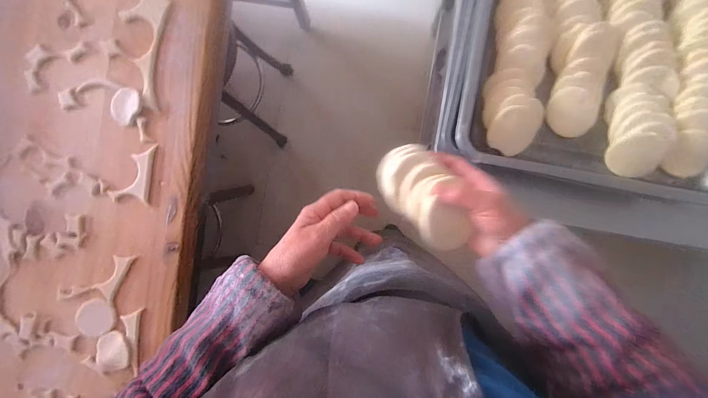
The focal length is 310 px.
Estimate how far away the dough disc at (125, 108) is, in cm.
54.6
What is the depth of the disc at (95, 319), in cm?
55.1
